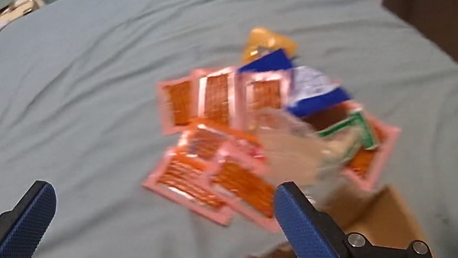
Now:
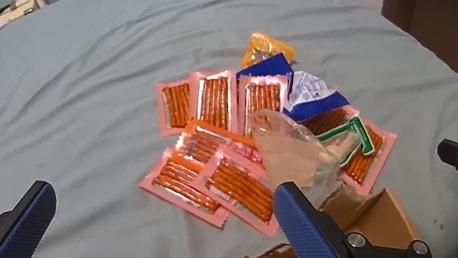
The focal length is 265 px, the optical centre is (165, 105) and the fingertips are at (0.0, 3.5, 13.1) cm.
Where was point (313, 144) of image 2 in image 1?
[315, 141]
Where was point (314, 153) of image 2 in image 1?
[316, 150]
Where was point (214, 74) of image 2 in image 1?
[215, 71]
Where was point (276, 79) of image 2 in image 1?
[278, 75]
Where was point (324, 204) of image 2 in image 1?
[326, 201]
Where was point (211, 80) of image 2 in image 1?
[212, 77]
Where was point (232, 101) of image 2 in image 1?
[234, 97]
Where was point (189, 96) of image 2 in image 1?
[190, 94]
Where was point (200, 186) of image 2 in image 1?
[204, 184]
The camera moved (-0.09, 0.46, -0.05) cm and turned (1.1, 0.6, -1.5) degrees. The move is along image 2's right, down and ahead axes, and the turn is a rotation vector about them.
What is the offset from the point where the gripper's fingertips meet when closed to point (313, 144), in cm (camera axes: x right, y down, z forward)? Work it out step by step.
In image 1: (315, 141)
Lens distortion: too large to triangulate
Estimated depth: about 17.7 cm
Right of the camera: about 11.2 cm
Down from the camera: about 3.0 cm
From the fingertips = (right, down, depth) - fingertips = (11.2, 3.0, 17.7) - (0.0, 3.5, 13.1) = (11.2, -0.5, 4.6) cm
Would the fingertips close on that exact spot? no
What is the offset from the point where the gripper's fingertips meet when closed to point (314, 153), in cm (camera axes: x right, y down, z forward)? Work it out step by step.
In image 1: (316, 150)
Lens distortion: too large to triangulate
Estimated depth: about 17.5 cm
Right of the camera: about 11.2 cm
Down from the camera: about 3.6 cm
From the fingertips = (right, down, depth) - fingertips = (11.2, 3.6, 17.5) - (0.0, 3.5, 13.1) = (11.2, 0.1, 4.4) cm
Would the fingertips close on that exact spot? no
